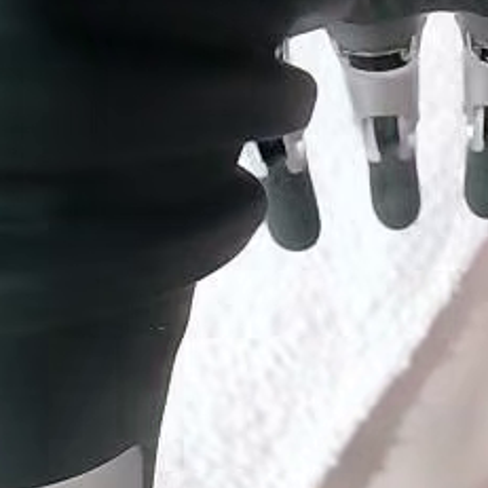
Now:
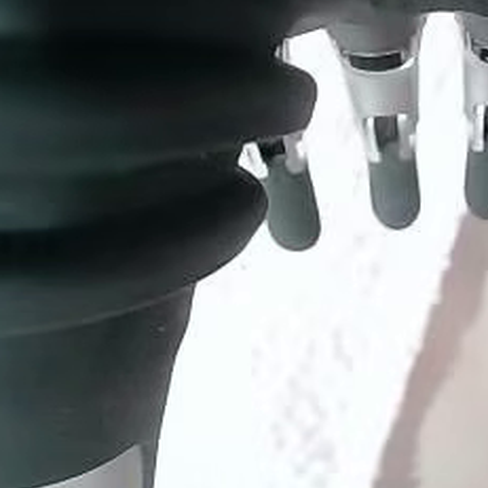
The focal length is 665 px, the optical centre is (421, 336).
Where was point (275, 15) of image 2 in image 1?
on the gripper
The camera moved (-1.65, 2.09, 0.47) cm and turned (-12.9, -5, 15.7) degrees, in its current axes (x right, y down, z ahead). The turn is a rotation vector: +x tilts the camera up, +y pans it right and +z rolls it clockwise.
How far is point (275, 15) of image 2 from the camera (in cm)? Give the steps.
Match in image 1: it moves with the camera, so can't triangulate
Depth ≈ 5.9 cm
